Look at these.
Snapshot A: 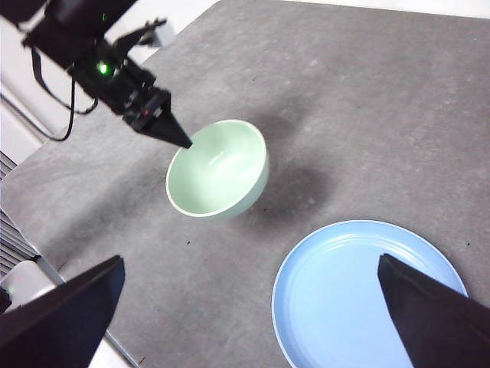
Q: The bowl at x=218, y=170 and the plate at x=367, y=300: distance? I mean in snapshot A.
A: 9.9 in.
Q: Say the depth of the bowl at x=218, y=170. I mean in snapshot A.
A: 19.1 in.
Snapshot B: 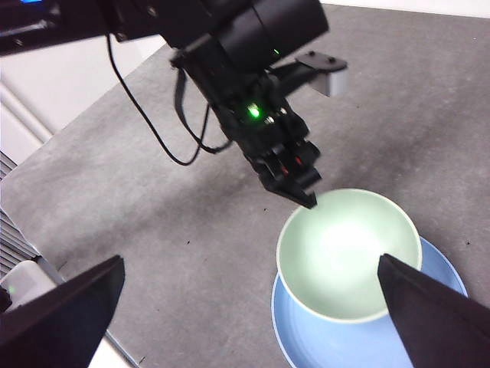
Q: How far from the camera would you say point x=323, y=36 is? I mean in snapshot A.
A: 28.6 in.
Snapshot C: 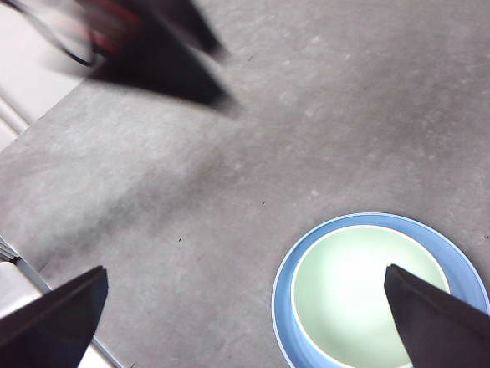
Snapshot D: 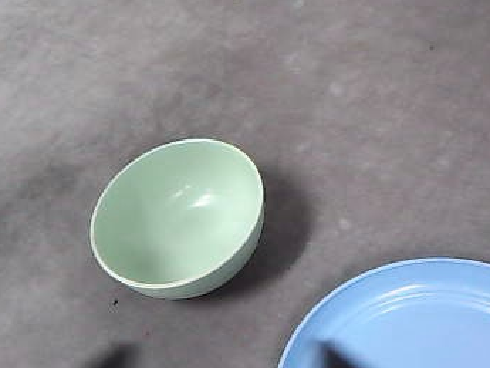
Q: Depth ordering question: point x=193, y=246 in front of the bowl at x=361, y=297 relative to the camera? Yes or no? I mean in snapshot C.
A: No.
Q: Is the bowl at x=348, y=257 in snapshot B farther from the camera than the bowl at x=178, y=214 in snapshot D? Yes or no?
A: No.
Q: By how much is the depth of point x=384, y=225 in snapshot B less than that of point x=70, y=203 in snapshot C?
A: 9.9 in.
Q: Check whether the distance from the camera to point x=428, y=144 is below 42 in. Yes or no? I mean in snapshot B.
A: Yes.
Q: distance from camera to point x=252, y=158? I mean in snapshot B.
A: 12.2 in.
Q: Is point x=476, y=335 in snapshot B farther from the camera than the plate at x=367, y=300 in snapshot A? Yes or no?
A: No.
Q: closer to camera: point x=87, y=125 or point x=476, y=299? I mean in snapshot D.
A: Point x=476, y=299.
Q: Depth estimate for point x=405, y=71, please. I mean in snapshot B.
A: 23.5 in.
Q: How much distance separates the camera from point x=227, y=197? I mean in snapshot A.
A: 18.2 in.
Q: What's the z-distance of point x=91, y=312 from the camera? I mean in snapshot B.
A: 4.0 in.
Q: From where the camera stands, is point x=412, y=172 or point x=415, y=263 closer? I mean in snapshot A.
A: Point x=415, y=263.
